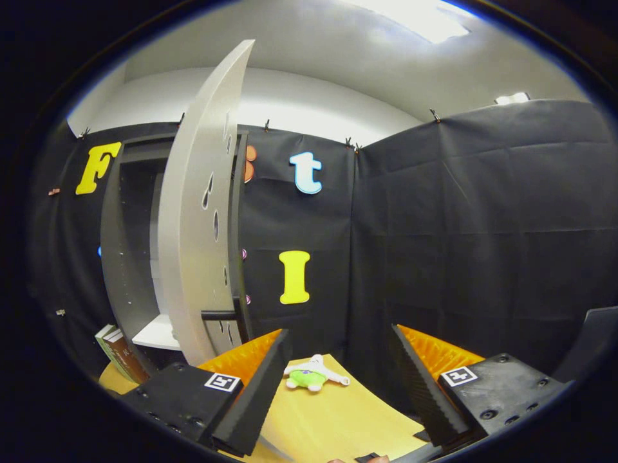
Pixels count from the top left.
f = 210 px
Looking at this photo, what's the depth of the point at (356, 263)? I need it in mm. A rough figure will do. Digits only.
1380
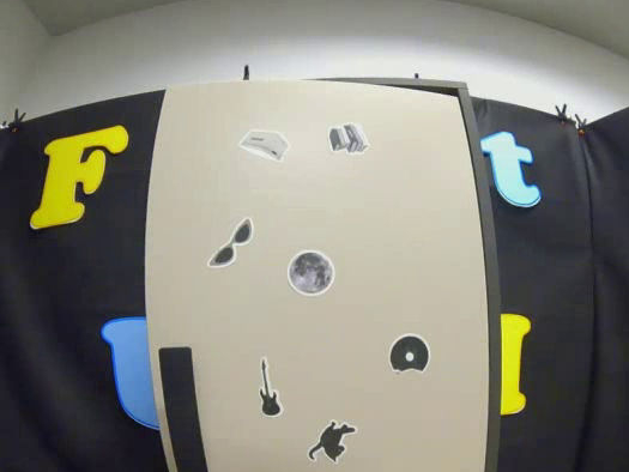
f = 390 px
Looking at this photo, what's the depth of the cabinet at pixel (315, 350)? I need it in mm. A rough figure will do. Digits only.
343
